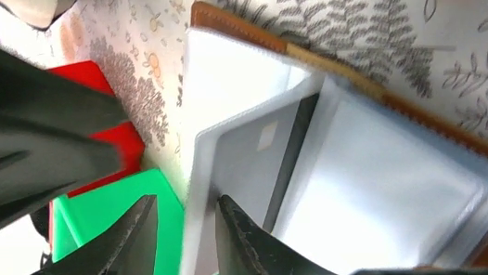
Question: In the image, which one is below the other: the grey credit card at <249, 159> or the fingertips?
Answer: In the image, the fingertips are below the grey credit card at <249, 159>.

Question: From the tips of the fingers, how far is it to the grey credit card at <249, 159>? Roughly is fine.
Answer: Around 29 mm to the grey credit card at <249, 159>.

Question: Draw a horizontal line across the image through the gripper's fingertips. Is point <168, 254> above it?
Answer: No.

